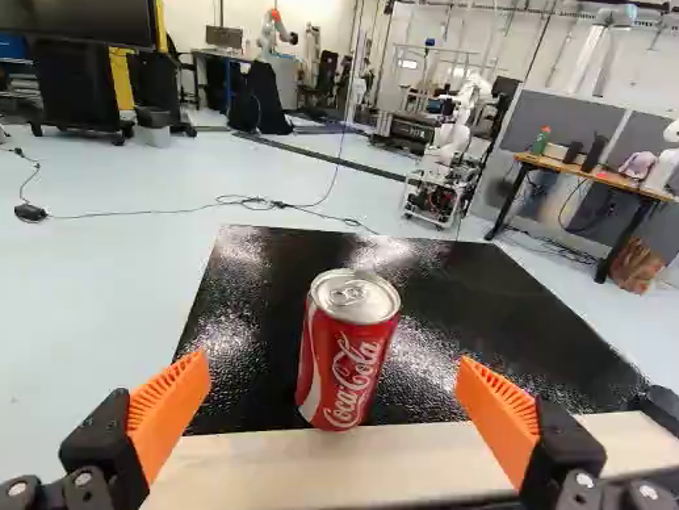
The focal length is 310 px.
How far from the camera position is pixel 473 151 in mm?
2957

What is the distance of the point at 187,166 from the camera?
10.852 feet

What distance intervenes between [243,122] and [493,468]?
576.6 cm

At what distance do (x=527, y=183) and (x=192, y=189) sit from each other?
121.37 inches

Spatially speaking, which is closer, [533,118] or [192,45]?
[533,118]

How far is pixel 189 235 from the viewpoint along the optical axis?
2043 mm

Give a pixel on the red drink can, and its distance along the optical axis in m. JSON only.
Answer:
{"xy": [348, 366], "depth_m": 0.203}

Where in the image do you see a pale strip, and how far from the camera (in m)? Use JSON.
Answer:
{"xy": [297, 475], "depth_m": 0.192}

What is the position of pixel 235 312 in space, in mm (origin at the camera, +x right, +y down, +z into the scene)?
(-116, 65, 346)

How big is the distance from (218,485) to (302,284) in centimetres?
24.8

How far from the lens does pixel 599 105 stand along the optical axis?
2657mm

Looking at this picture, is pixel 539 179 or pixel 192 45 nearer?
pixel 539 179

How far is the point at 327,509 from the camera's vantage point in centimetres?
17.5

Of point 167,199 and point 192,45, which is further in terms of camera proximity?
point 192,45

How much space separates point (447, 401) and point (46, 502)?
10.44 inches

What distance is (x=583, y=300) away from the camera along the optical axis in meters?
2.194

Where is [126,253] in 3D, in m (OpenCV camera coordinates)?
(-1.179, -0.007, 1.746)

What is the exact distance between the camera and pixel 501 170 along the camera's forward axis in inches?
126.43

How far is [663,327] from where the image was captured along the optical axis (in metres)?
2.027
